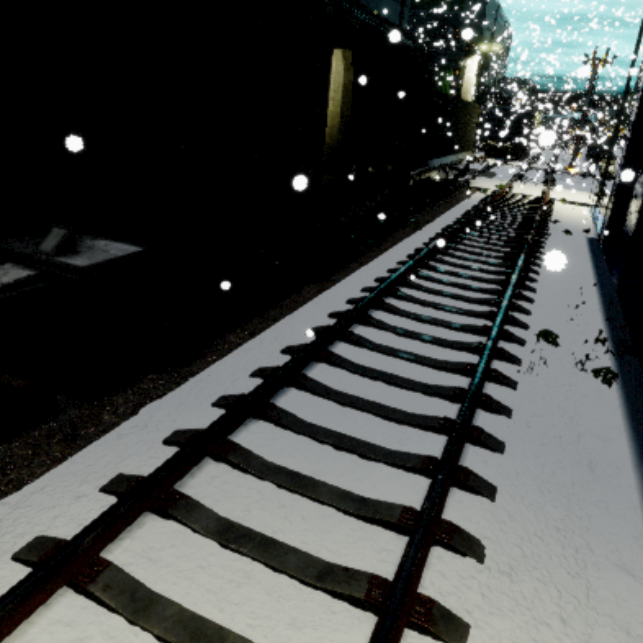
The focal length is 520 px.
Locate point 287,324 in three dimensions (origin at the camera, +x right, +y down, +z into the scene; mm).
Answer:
(-520, 11, 8300)

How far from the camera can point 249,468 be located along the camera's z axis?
4.89 metres

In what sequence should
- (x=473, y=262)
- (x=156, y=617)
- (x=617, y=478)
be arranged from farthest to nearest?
(x=473, y=262)
(x=617, y=478)
(x=156, y=617)

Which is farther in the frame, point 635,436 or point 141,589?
point 635,436

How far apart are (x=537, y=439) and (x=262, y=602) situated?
11.6 ft

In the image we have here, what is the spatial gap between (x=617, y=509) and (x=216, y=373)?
460 cm

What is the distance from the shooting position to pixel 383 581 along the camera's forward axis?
381 centimetres

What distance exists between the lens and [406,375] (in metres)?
6.91

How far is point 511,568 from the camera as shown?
4175mm

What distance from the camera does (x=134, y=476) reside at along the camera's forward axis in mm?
4630

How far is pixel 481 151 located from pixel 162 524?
2559 inches

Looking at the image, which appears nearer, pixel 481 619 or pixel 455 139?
pixel 481 619

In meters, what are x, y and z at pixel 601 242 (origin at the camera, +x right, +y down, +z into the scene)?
(9.04, -2.58, 16.29)

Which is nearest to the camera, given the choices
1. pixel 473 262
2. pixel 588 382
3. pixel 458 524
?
pixel 458 524

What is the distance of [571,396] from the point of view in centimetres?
696

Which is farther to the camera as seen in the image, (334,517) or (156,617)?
(334,517)

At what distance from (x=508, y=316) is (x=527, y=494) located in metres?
4.38

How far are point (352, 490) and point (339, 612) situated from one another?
121 cm

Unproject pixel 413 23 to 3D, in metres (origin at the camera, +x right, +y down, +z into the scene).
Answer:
(8.87, -28.77, 47.52)

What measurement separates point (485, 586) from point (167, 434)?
10.5 feet

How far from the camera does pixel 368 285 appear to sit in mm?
10215

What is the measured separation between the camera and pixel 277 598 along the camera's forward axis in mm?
3799

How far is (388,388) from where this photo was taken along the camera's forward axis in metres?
6.55
